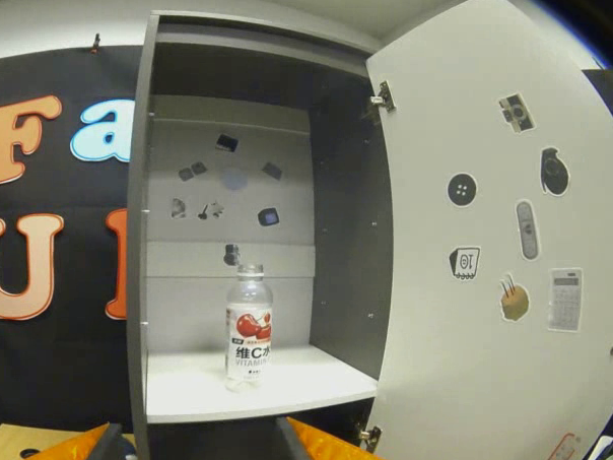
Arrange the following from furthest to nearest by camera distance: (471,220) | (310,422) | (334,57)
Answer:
(310,422) → (334,57) → (471,220)

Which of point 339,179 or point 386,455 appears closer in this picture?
point 386,455

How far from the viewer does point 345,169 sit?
0.617 meters

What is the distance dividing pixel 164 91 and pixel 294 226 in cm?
43.9

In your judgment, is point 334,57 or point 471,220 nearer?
point 471,220

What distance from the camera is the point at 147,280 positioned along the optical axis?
0.544 m

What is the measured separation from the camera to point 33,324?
546 mm

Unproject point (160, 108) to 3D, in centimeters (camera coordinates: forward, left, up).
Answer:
(61.9, 29.0, 31.7)

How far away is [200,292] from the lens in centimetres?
58.7

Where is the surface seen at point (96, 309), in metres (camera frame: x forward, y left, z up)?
(0.628, 0.490, -0.208)

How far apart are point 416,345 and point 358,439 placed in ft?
0.687

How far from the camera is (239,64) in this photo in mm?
493

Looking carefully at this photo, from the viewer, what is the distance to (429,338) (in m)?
0.377

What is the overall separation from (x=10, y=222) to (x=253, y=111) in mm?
680

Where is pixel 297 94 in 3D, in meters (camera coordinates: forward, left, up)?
(0.657, -0.004, 0.332)

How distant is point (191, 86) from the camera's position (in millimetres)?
589

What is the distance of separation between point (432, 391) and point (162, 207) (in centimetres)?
57.7

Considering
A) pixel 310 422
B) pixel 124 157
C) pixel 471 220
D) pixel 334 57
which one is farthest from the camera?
pixel 124 157

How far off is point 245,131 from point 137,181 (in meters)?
0.439

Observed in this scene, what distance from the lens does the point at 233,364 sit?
401 millimetres

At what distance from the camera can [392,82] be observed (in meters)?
0.468

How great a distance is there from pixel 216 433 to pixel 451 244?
583 mm
